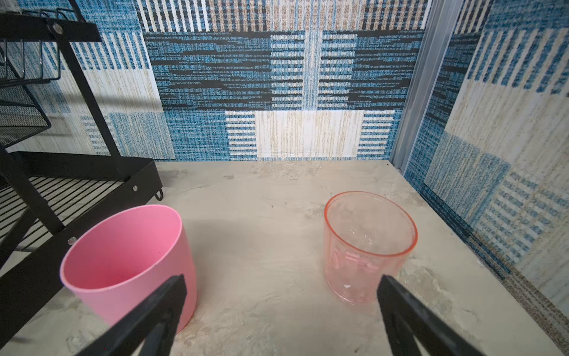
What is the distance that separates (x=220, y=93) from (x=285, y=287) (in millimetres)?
389

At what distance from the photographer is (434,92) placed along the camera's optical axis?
1.314ft

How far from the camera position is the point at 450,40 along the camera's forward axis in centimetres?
36.1

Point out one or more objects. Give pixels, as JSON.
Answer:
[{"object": "clear pink cup", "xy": [366, 243]}]

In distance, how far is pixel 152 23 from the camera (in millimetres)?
385

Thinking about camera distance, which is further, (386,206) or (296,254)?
(296,254)

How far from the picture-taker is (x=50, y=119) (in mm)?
470

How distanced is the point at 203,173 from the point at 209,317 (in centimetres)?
28.8

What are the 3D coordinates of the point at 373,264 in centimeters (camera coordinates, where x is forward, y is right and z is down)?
(16.5, 7.6, 6.9)

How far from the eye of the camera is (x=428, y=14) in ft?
1.222

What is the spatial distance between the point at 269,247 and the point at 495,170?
0.340m

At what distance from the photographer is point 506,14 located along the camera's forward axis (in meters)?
0.271

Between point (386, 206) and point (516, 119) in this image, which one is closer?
point (386, 206)

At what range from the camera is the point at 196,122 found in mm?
476

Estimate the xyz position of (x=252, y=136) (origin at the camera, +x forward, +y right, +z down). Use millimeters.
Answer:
(493, -72, -90)

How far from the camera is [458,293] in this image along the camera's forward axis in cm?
22.5

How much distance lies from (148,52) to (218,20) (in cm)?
16.1

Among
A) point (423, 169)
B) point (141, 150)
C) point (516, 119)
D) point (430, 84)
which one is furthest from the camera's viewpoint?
point (141, 150)
